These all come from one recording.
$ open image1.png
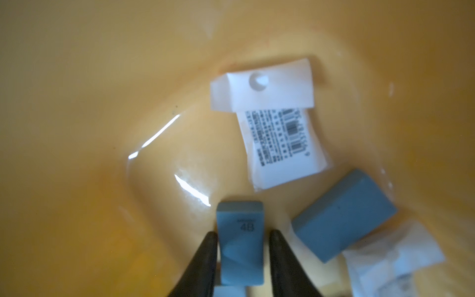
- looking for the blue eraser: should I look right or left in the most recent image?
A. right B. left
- A
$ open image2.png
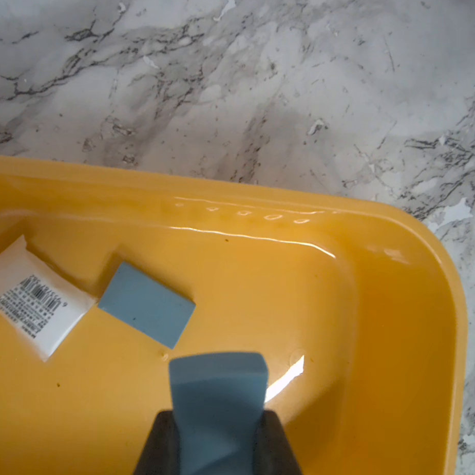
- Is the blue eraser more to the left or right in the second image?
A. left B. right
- A
